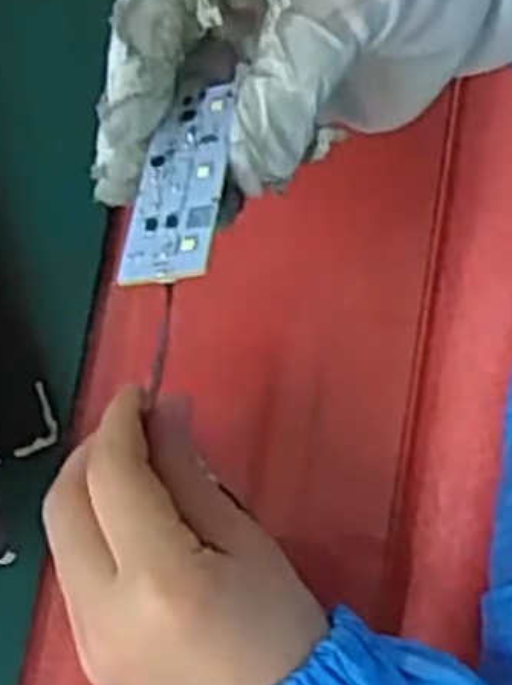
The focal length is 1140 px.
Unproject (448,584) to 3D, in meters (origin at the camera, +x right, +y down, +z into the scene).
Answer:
(0.062, 0.078, 0.367)

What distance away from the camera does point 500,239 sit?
41.8cm

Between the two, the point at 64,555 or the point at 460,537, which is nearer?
the point at 64,555

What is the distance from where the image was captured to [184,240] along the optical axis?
0.951ft

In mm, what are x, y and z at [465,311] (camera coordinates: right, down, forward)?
(72, -10, 408)

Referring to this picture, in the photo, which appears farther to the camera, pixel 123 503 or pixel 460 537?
pixel 460 537

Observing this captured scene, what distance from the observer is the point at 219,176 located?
299 millimetres

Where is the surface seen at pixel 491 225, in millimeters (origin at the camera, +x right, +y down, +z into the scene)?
(83, -40, 420)

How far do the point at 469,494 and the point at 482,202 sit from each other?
4.24 inches

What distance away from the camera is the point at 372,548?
1.254 ft

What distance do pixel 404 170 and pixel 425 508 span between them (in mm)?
120

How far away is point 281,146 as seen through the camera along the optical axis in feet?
1.014

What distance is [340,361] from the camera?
1.342 feet

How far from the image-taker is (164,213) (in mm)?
298

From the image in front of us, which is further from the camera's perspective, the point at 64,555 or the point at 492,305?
the point at 492,305

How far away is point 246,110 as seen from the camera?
307 mm

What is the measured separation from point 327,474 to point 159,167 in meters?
0.135

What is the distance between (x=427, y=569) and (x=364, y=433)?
53mm

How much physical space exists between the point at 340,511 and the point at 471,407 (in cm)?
5.6

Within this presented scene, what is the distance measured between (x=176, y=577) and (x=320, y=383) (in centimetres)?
14.1

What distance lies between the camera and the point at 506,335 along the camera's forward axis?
1.318 feet
